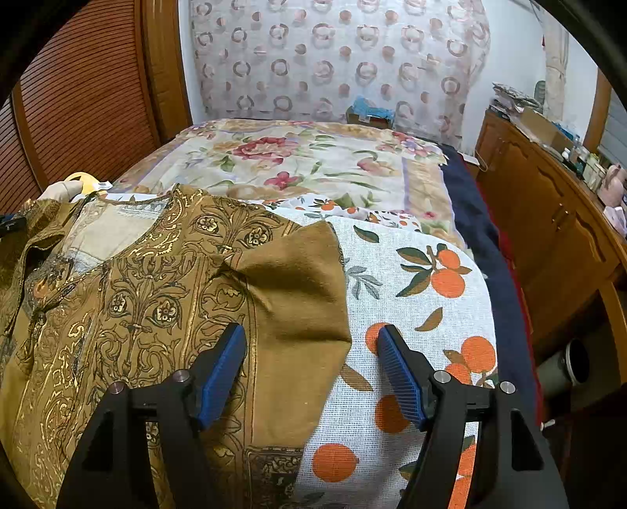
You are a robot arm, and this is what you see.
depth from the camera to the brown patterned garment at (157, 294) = 5.4 in
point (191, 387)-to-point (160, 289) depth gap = 2.9 in
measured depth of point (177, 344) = 4.6 in
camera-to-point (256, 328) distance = 4.8 in
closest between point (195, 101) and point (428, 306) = point (428, 306)
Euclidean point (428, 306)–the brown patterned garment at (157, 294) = 6.9 in
